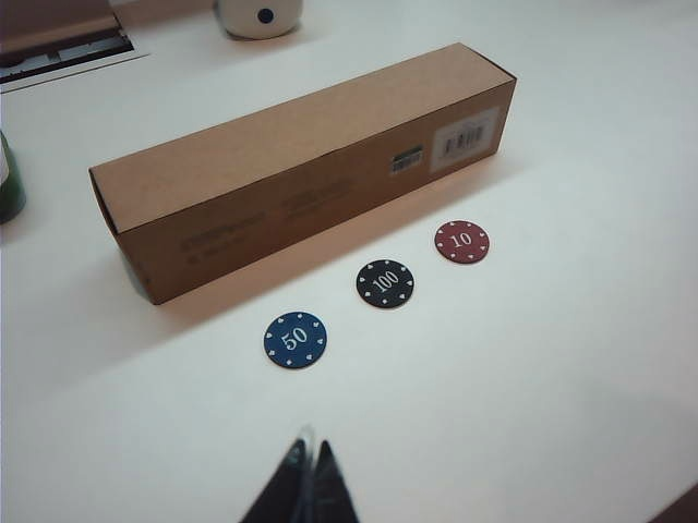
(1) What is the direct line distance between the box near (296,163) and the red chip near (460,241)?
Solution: About 129 millimeters.
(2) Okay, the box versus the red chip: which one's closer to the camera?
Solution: It looks like the box is nearer.
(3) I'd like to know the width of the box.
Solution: I'd say 91 millimeters.
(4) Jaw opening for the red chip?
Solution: I'd put it at 39 millimeters.
